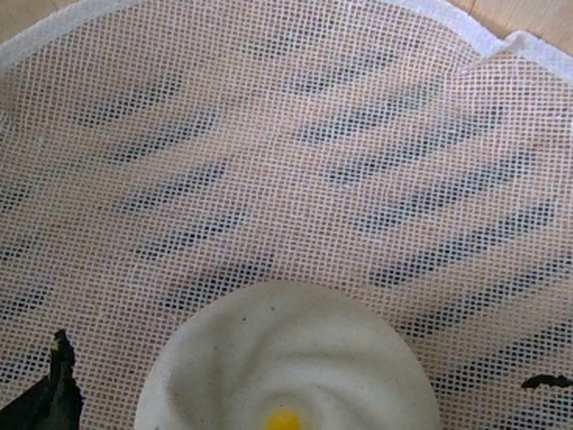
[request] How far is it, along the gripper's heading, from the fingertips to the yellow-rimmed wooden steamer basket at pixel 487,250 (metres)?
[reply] Around 0.05 metres.
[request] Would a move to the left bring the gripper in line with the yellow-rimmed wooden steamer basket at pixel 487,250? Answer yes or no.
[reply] No.
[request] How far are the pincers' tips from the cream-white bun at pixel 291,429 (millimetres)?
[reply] Around 10 millimetres.
